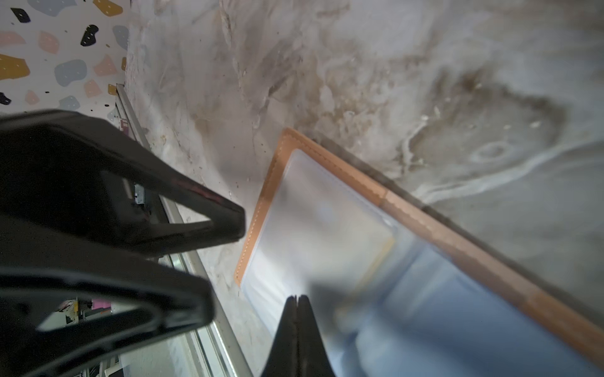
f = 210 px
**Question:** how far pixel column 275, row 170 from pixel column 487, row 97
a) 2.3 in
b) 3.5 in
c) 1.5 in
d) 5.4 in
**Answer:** b)

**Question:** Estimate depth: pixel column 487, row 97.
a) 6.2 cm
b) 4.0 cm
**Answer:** a)

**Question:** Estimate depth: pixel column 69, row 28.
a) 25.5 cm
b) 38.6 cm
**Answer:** b)

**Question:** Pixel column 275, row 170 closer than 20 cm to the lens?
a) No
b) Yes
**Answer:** b)

